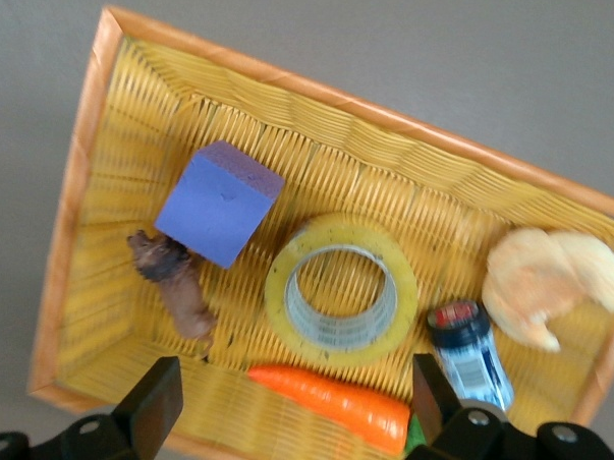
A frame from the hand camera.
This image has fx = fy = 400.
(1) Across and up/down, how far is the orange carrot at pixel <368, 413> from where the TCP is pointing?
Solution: Roughly 49 millimetres to the right and 122 millimetres down.
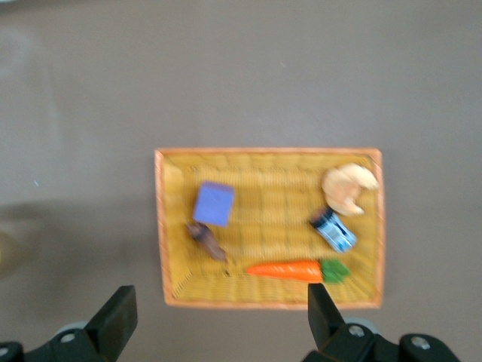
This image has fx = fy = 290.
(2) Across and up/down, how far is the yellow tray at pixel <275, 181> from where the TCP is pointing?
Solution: Roughly 78 millimetres to the right and 14 millimetres up.
